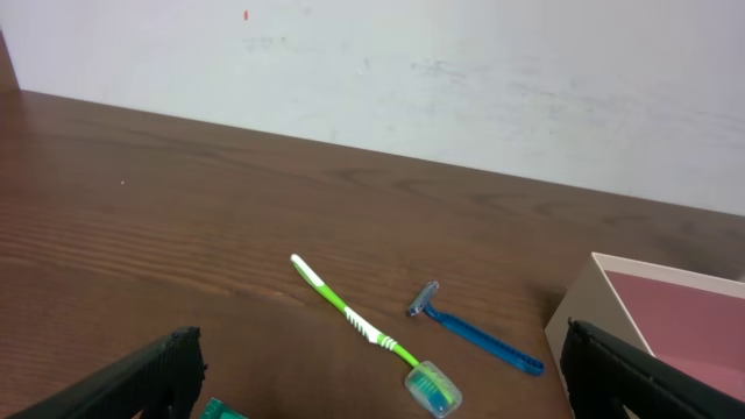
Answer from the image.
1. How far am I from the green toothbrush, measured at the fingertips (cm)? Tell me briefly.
Right now, the green toothbrush is 19.1 cm from the gripper tips.
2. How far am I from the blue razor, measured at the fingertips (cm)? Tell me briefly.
Right now, the blue razor is 25.0 cm from the gripper tips.
